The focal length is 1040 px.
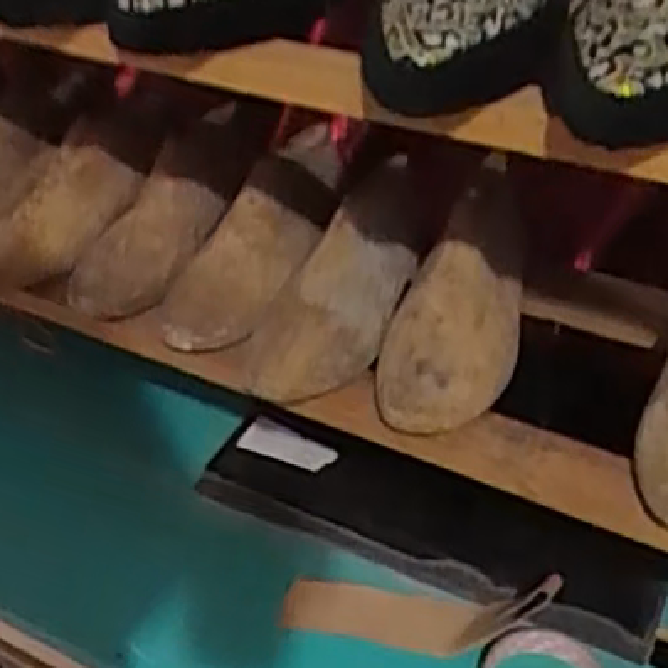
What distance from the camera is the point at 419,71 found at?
1.383 feet

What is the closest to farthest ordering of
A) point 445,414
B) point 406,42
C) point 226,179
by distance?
point 406,42
point 445,414
point 226,179

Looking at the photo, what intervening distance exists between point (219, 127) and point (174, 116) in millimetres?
39

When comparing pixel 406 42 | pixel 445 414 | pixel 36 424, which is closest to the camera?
pixel 406 42

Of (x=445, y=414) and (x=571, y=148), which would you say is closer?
(x=571, y=148)

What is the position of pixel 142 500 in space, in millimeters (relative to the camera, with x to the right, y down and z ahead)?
(-171, 149, 920)

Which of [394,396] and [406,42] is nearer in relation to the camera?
[406,42]

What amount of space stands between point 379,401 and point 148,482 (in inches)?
14.64

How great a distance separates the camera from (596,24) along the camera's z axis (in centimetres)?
42.9

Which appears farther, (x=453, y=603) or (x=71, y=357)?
(x=71, y=357)

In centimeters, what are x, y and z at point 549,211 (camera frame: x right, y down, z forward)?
(15.9, -9.1, 79.1)

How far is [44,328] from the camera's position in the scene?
1.005m

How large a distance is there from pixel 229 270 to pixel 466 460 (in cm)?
20.4

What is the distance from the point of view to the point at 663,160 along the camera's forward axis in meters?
0.427

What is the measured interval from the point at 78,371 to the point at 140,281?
31.7 centimetres

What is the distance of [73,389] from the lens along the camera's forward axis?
1001 millimetres

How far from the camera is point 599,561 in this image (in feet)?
2.527

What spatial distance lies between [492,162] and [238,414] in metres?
0.336

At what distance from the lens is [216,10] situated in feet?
1.582

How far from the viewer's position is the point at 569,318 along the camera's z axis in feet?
2.496

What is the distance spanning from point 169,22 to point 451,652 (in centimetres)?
48.5

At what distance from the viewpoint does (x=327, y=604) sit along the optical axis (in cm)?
78.7

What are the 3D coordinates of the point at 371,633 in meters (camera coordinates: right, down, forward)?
(0.026, 0.219, 0.769)
